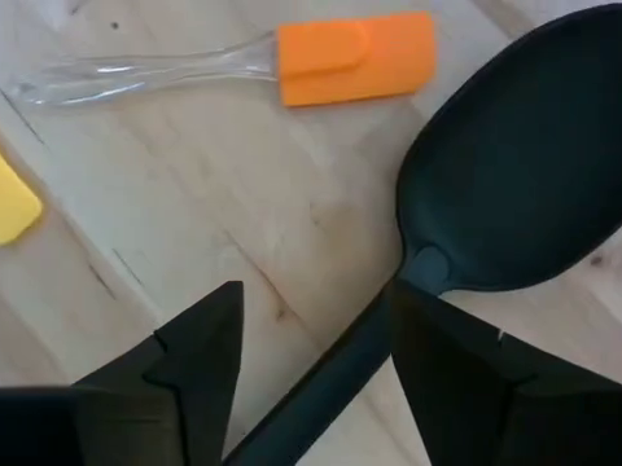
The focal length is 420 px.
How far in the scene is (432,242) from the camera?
15.5 cm

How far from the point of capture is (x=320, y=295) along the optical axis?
0.17m

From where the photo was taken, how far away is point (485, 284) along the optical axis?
15.5 cm

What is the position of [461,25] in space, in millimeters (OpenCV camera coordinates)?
(58, -80, 166)

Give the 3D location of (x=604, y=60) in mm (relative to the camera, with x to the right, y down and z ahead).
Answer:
(95, -56, 141)

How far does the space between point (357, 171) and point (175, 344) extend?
113 mm

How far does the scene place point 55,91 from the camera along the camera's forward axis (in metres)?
0.17

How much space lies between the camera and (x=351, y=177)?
166mm

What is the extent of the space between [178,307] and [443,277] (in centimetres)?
10.3

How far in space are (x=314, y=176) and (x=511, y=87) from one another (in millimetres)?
75

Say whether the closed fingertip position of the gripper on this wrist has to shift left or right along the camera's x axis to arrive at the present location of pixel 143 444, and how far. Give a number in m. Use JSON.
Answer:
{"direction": "left", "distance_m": 0.023}

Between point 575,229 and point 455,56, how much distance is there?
0.08 m

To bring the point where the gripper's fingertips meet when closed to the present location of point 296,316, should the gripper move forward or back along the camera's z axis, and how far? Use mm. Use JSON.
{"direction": "forward", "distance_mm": 57}

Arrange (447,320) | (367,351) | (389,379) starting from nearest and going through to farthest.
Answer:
(447,320) < (367,351) < (389,379)

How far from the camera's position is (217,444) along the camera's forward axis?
80 mm

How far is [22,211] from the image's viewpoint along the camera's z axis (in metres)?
0.17

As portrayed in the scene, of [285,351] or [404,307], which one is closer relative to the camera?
[404,307]

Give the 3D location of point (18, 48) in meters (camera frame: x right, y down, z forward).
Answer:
(-0.125, -0.079, 0.171)

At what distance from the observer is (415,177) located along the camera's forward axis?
0.15 metres

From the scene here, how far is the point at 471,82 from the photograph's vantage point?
0.491 ft

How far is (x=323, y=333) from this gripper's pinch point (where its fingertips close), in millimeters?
60

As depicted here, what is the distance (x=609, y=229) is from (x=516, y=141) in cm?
4.4

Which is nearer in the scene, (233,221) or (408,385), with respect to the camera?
(408,385)

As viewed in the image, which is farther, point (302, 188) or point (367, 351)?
point (302, 188)

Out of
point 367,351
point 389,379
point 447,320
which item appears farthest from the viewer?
point 389,379

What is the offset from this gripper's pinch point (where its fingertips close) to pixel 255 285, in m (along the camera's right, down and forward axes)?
(-0.026, 0.003, 0.058)

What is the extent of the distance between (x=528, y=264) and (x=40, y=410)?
15.7 cm
